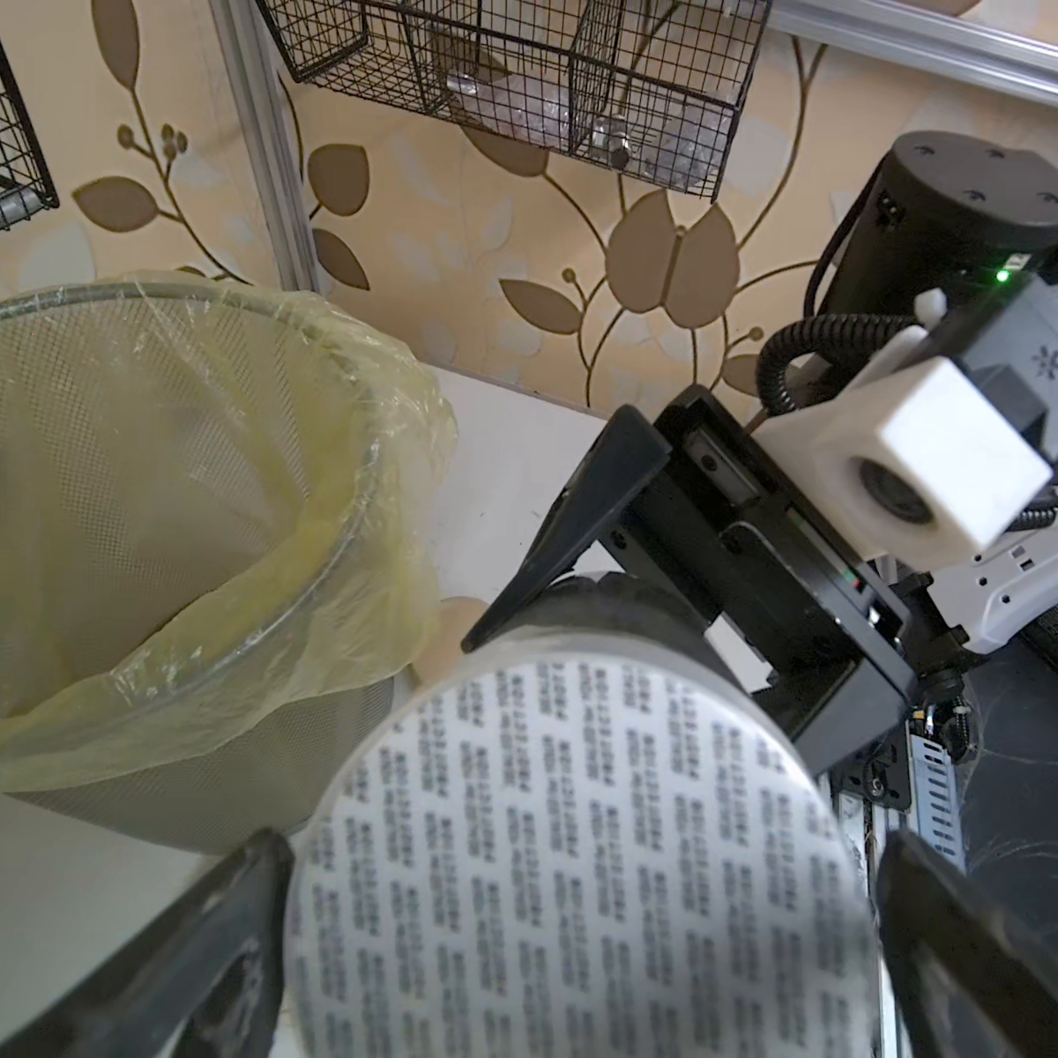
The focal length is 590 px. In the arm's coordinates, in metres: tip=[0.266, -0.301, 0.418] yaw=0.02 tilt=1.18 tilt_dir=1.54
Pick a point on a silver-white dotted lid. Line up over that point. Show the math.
Silver-white dotted lid: pixel (575, 883)
Going straight down, the gripper lands at: (588, 861)
Gap right in the image ≈ -0.003 m
Gap up in the image ≈ -0.006 m
Image right, in the arm's axes = (cos(yaw), sin(yaw)) = (cos(0.02), sin(0.02)) = (1.000, 0.020)
Image up, in the arm's axes = (-sin(yaw), cos(yaw)) = (-0.020, 1.000)
Move = gap right · image right + gap up · image up = -0.003 · (1.000, 0.020) + (-0.006) · (-0.020, 1.000) = (-0.003, -0.006) m
Goal = tip + move = (0.266, -0.301) + (-0.003, -0.006) = (0.263, -0.307) m
Length of the move = √((-0.003)² + (-0.006)²) = 0.007 m
Lined up to begin with (within 0.02 m)? 0.007 < 0.02, so yes
